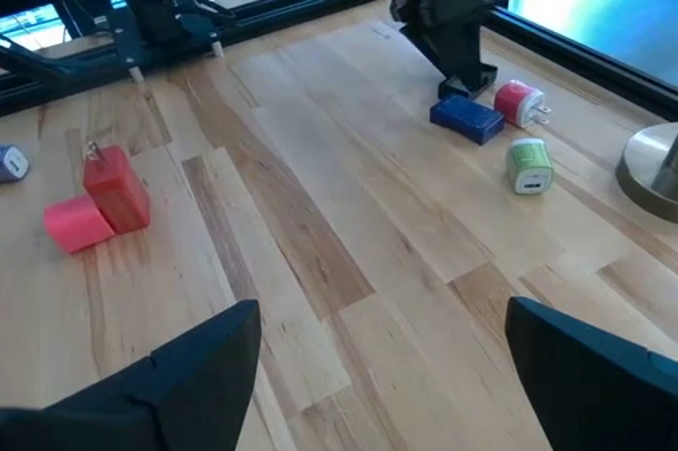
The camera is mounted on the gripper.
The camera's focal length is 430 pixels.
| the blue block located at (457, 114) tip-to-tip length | 6.4 cm |
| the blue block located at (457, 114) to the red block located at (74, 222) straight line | 33.6 cm |
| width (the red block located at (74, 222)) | 4.0 cm |
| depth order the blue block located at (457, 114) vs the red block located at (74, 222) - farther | the blue block |
